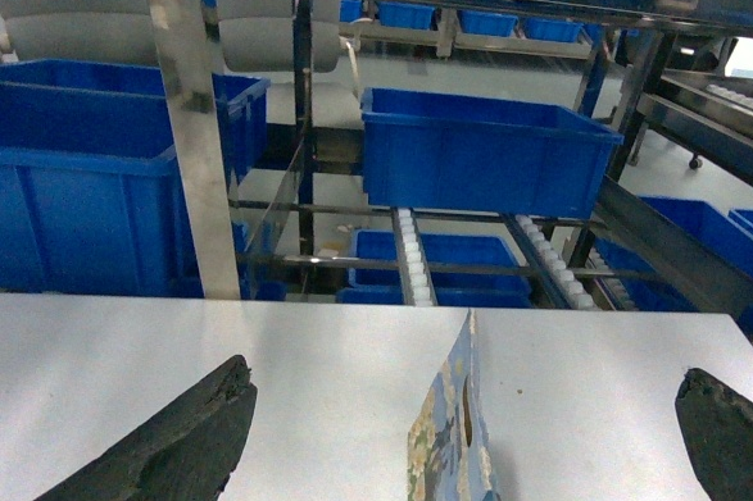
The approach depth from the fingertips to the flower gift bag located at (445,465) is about 5.5 in.
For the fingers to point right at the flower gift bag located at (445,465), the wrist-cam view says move down.
